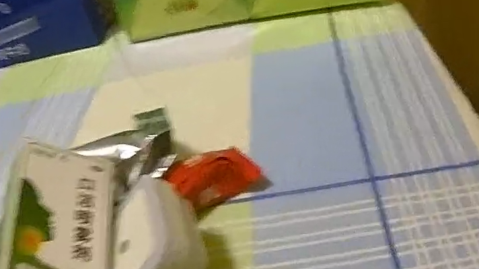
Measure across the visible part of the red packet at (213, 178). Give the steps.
Actual span ≈ 3.4 cm
Edge pixels: (202, 153), (225, 202)
Span in the image = √((225 - 202)² + (202 - 153)²) = 54 px
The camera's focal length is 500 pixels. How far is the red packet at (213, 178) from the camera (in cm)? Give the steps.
Depth = focal length × actual span / span in the image = 500 × 3.4 / 54 = 31.5 cm
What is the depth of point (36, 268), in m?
0.221
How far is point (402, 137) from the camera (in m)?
0.323
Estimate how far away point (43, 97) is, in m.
0.457
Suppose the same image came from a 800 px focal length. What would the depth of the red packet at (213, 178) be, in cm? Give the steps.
Depth = focal length × actual span / span in the image = 800 × 3.4 / 54 = 50.4 cm
